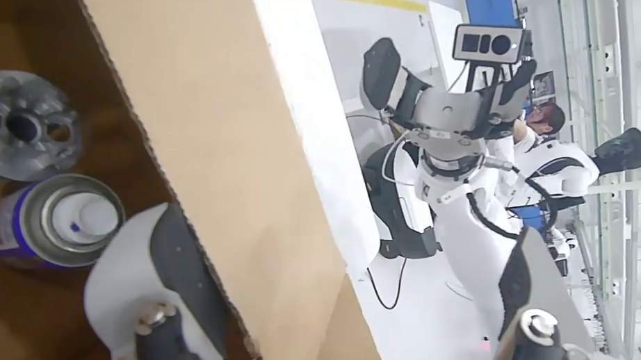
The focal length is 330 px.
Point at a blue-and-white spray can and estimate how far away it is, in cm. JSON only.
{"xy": [49, 220], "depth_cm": 13.4}
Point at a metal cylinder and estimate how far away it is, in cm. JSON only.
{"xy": [14, 125], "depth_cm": 15.9}
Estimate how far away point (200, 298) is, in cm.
9.3
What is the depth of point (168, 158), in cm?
10.1
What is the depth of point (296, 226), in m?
0.179
